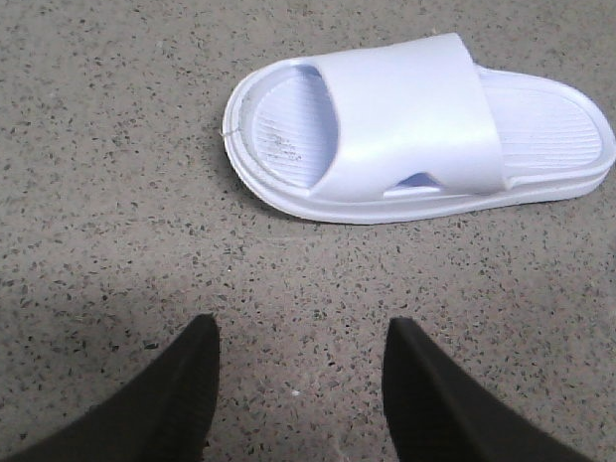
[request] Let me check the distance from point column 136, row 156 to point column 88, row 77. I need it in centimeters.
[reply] Approx. 5.1 cm
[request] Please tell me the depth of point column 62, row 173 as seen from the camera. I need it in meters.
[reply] Approx. 0.223 m
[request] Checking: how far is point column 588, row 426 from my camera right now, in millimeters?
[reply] Approx. 250 mm
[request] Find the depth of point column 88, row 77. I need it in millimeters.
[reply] Approx. 247 mm
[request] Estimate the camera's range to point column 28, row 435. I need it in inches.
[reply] Approx. 7.2 in
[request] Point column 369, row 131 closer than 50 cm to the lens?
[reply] Yes
